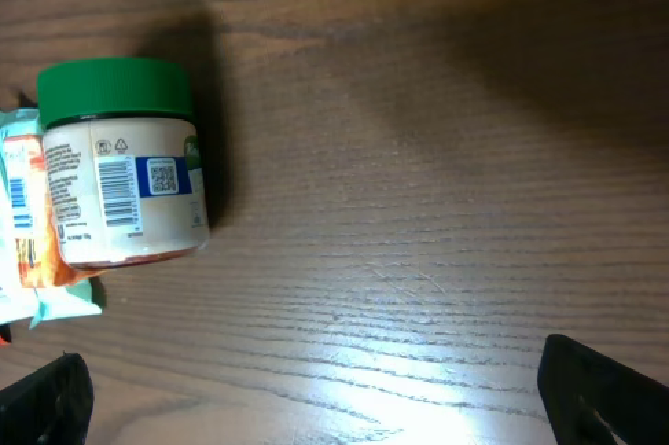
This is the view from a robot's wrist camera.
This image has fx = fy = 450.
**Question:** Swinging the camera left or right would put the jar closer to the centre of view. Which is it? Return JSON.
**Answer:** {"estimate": "left"}

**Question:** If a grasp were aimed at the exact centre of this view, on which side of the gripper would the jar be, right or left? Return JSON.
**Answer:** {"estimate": "left"}

